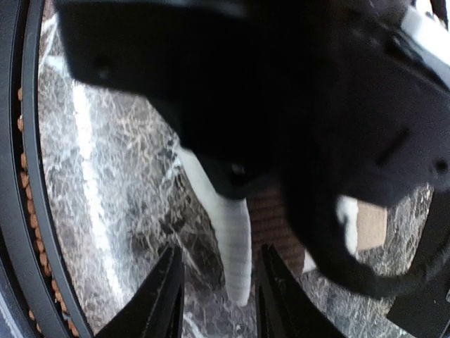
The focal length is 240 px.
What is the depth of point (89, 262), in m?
0.12
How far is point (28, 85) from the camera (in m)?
0.10
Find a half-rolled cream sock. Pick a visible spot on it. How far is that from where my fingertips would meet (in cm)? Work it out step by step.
Where the fingertips would meet: pixel (221, 255), depth ≈ 8.1 cm
Half-rolled cream sock: pixel (228, 214), depth ≈ 12.5 cm
Ahead = object depth − fingertip depth = 12.5 − 8.1 = 4.4 cm
Right of the fingertips ≈ 0.5 cm
Down from the fingertips ≈ -0.6 cm
Straight-line distance = √(ahead² + right² + down²) = √(4.4² + 0.5² + (-0.6)²) = 4.5 cm
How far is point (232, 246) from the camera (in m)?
0.12
